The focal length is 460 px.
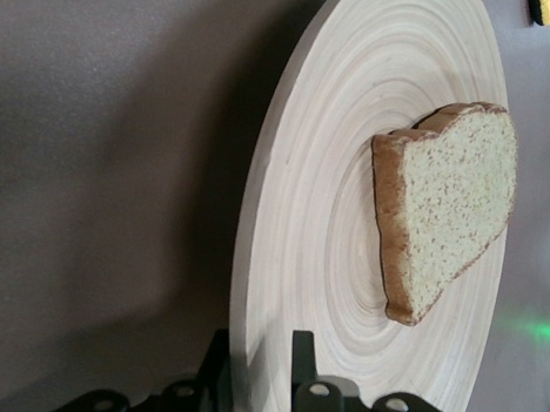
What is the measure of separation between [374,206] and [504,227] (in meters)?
0.145

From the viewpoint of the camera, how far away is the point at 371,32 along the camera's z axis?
0.196m

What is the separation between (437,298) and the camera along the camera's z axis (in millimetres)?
285

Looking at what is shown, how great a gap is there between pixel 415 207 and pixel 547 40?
0.514 m

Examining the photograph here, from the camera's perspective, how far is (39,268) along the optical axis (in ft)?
0.457

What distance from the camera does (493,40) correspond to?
28.7cm

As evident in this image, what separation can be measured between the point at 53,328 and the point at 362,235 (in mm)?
154

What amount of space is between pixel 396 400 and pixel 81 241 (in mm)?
105

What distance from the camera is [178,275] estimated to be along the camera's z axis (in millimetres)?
178

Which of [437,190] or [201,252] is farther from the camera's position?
[437,190]

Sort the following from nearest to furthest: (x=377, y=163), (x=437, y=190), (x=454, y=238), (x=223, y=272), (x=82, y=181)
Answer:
(x=82, y=181)
(x=223, y=272)
(x=377, y=163)
(x=437, y=190)
(x=454, y=238)

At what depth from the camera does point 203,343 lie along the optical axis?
192 millimetres

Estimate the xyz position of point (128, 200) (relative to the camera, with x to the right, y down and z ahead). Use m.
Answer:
(-0.050, -0.002, 0.159)

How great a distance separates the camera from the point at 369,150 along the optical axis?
236mm

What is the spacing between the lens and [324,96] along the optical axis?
0.177 m

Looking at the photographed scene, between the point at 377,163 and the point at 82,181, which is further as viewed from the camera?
the point at 377,163

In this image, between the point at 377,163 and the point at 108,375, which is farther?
the point at 377,163

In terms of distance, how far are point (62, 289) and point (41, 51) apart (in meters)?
0.072

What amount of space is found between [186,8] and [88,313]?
11.3cm

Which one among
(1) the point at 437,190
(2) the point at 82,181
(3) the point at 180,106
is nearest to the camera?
(2) the point at 82,181

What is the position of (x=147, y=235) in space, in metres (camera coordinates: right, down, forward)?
(-0.046, 0.011, 0.166)

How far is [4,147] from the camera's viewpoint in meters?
0.128

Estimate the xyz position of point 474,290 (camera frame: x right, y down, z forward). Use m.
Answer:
(0.152, 0.064, 0.340)
